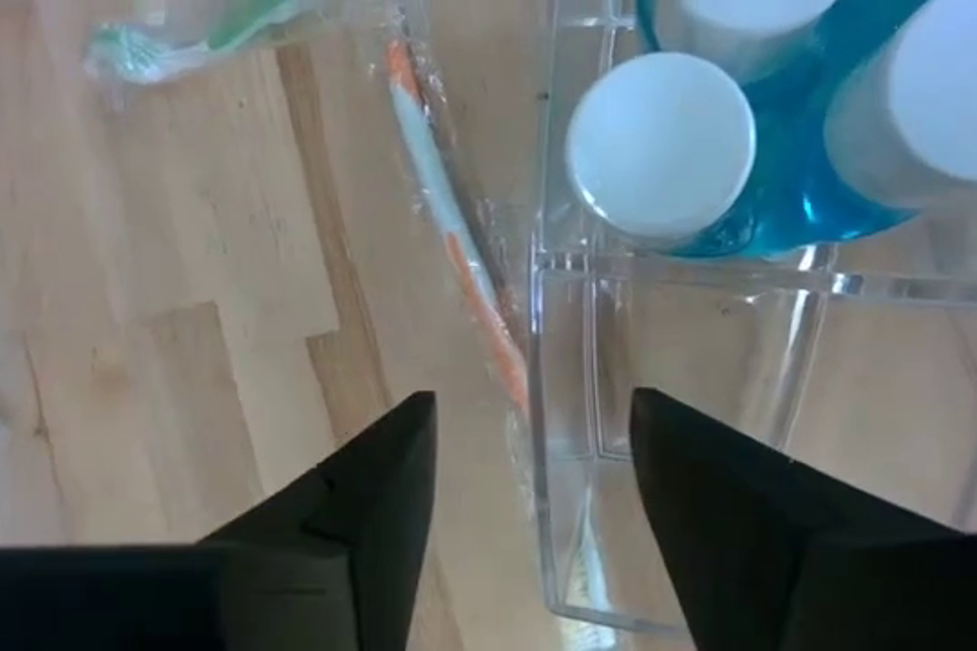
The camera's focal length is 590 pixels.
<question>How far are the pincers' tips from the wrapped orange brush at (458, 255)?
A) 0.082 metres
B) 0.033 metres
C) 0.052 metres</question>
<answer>A</answer>
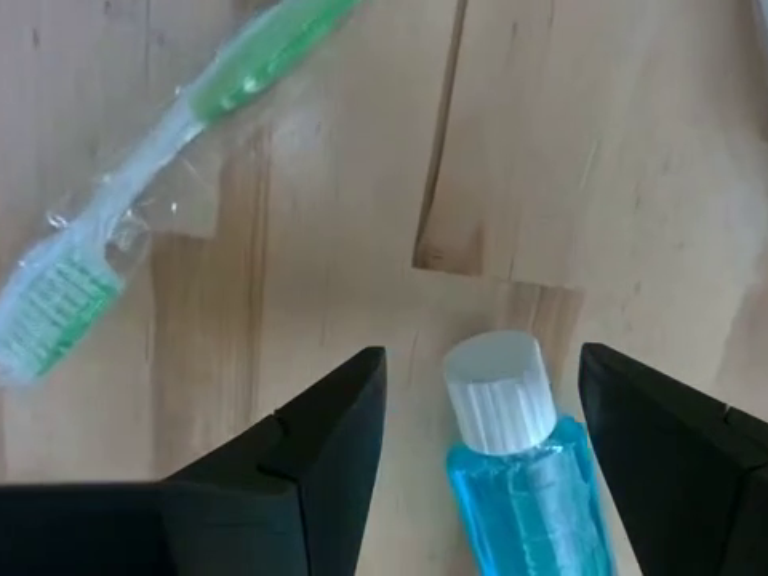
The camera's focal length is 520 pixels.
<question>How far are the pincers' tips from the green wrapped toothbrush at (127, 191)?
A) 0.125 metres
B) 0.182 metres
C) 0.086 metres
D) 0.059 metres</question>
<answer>C</answer>
